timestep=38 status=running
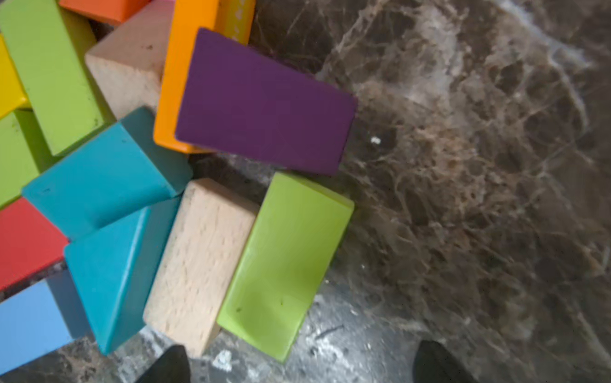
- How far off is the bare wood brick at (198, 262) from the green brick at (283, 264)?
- 3.5 cm
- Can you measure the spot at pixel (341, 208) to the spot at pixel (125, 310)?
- 8.8 cm
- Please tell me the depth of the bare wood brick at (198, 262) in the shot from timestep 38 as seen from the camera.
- 12.0 cm
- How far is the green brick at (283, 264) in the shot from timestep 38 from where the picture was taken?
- 11.2 cm
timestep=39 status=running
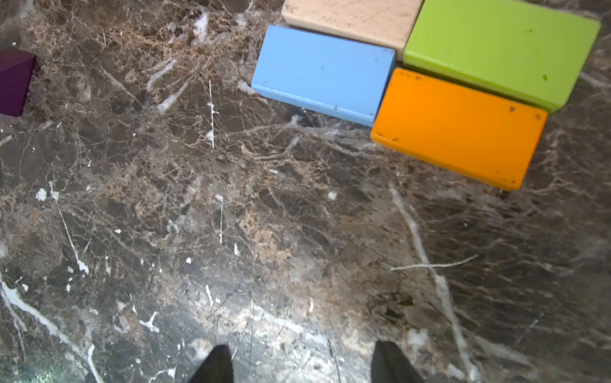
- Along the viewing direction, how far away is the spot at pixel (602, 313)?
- 11.8 cm
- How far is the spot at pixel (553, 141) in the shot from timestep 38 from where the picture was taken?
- 10.3 cm
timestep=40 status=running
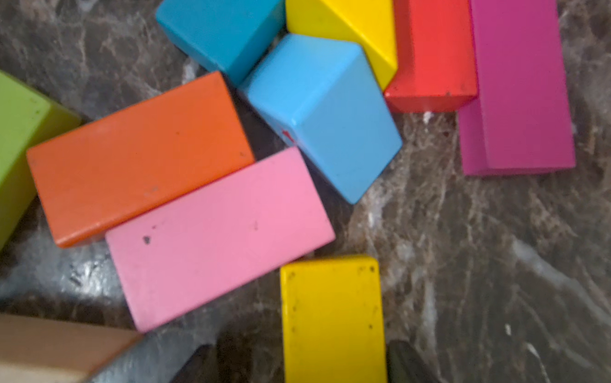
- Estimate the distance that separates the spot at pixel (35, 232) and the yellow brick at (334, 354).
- 10.3 cm
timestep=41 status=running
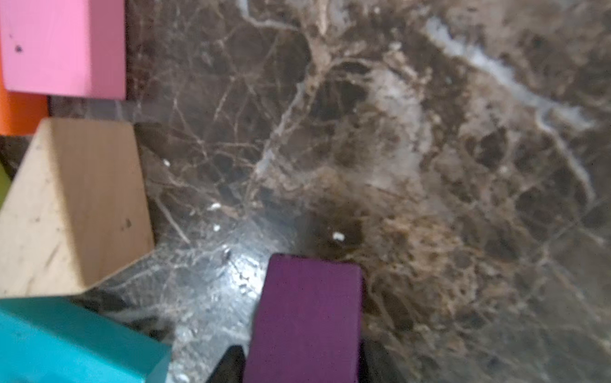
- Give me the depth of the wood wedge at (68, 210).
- 7.5 cm
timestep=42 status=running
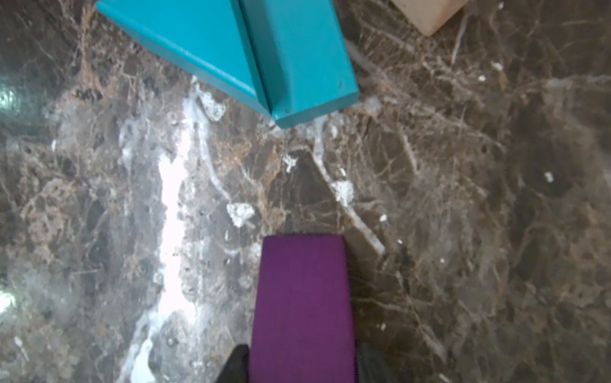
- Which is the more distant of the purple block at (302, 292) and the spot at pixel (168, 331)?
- the spot at pixel (168, 331)
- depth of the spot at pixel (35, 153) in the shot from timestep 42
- 12.4 cm
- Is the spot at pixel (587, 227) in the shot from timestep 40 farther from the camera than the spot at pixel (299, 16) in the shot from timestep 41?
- yes
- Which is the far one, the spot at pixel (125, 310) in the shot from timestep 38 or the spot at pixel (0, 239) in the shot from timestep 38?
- the spot at pixel (0, 239) in the shot from timestep 38
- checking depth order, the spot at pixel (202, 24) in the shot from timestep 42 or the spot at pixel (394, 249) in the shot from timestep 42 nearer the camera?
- the spot at pixel (202, 24) in the shot from timestep 42
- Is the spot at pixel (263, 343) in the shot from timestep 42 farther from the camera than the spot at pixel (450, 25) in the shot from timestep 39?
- no
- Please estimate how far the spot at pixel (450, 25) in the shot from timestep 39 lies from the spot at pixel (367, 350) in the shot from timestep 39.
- 13.2 cm
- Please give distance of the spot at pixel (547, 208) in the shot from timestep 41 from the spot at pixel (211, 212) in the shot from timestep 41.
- 9.6 cm
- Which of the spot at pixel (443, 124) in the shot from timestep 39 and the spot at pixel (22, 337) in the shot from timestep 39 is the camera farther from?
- the spot at pixel (22, 337) in the shot from timestep 39
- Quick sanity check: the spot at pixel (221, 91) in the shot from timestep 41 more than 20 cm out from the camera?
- no
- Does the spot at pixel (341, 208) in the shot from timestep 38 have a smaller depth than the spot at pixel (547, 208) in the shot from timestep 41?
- no
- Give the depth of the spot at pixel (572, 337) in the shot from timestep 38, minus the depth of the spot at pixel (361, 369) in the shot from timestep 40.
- 2.2 cm
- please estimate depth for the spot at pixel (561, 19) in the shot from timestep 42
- 10.7 cm
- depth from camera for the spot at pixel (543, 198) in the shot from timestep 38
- 10.5 cm
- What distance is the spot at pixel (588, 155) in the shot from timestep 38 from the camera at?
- 10.1 cm
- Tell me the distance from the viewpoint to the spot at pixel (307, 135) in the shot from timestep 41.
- 9.0 cm
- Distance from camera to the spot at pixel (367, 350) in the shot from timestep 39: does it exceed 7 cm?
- yes
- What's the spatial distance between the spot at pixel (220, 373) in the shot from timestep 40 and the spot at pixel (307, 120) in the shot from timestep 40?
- 7.9 cm
